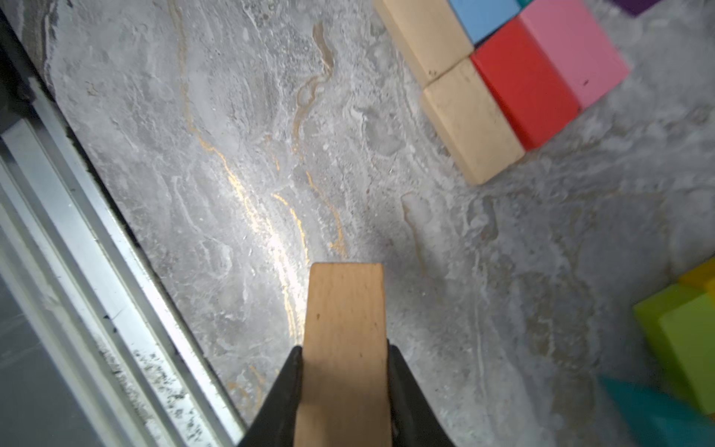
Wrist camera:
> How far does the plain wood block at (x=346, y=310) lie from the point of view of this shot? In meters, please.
0.089
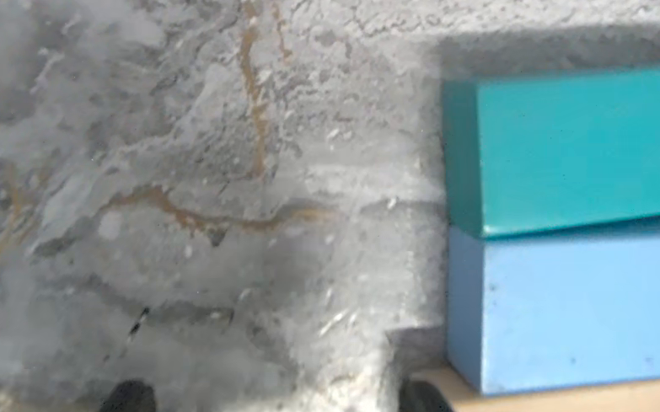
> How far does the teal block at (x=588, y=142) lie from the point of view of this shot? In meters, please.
0.119
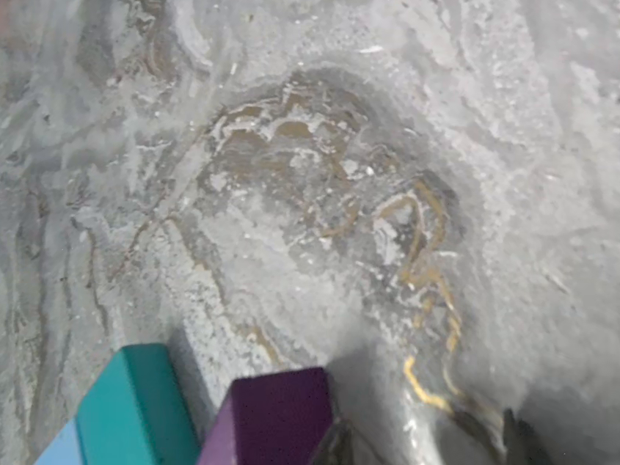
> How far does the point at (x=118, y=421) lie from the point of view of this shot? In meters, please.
0.159
